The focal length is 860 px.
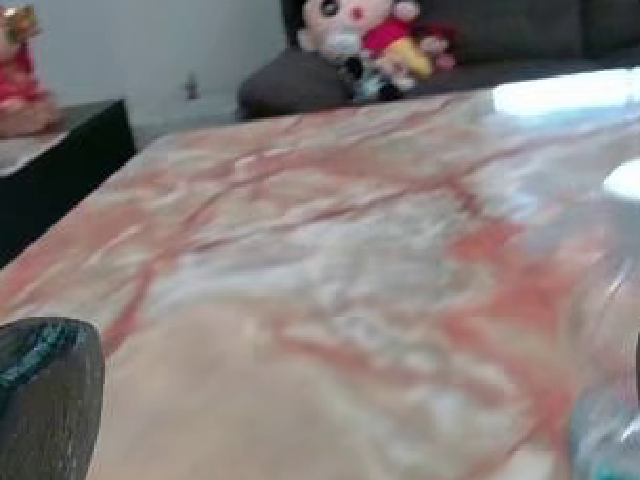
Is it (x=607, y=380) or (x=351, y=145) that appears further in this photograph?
(x=351, y=145)

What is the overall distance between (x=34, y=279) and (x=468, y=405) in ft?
1.211

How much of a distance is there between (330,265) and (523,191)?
155 millimetres

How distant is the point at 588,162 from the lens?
63.2 centimetres

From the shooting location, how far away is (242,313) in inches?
19.61

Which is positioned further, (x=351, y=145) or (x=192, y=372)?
(x=351, y=145)

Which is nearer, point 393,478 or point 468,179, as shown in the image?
point 393,478

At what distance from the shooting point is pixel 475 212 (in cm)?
57.7

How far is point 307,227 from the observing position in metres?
0.609

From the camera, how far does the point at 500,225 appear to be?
549 mm

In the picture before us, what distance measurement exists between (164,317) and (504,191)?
0.255m

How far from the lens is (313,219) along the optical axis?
0.624m

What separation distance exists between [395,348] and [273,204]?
26.9cm

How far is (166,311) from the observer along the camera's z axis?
1.710ft

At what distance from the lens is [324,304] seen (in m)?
0.490

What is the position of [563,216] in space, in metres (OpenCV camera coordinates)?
(0.154, -0.014, 0.547)

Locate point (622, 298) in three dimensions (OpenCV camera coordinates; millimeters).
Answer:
(76, 15, 217)
